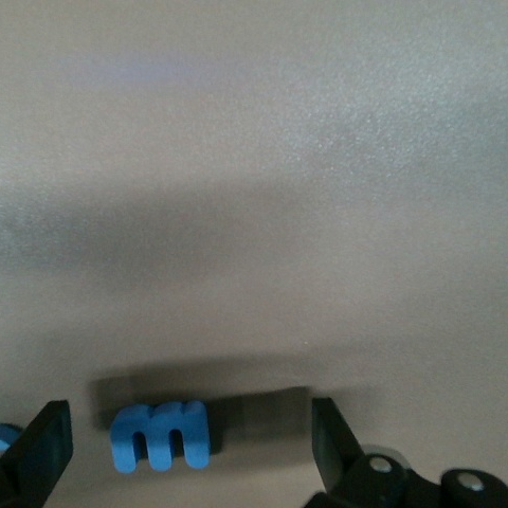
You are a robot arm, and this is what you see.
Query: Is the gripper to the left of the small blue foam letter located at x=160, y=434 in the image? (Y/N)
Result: N
